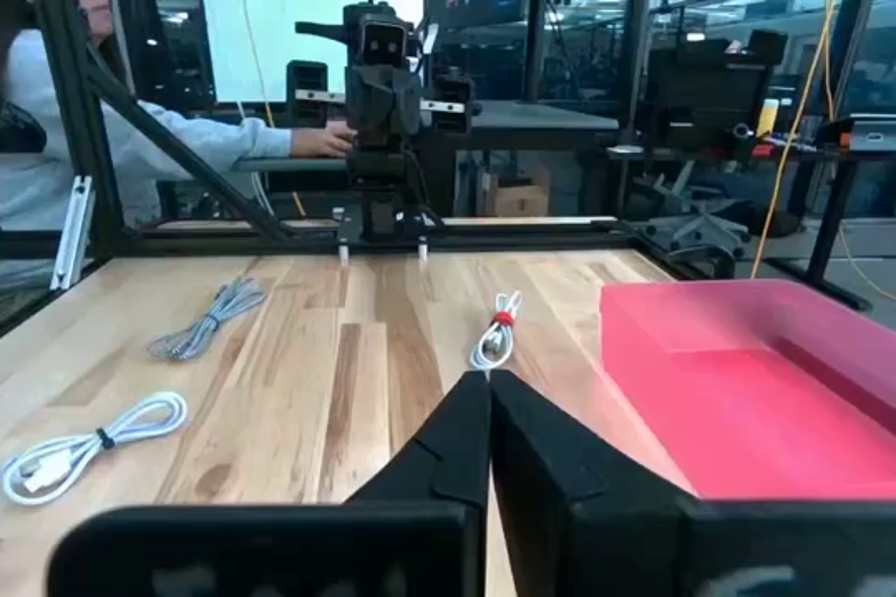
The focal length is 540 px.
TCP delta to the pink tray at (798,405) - Right by 27 cm, down by 17 cm and forward by 27 cm
